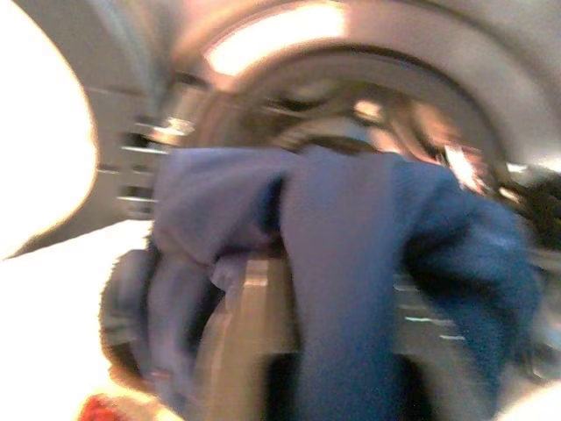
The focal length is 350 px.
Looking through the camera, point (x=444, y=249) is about 10.3cm away.
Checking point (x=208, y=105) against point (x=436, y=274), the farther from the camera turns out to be point (x=208, y=105).
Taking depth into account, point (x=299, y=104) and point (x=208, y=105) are 9.6cm apart.
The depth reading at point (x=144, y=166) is 35.8cm.
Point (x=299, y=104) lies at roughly 34.8cm from the camera.
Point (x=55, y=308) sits 31.9cm from the camera.
